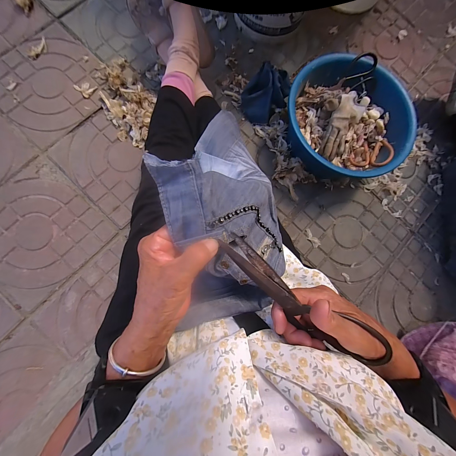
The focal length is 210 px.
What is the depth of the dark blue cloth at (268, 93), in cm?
62.2
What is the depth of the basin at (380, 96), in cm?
60.0
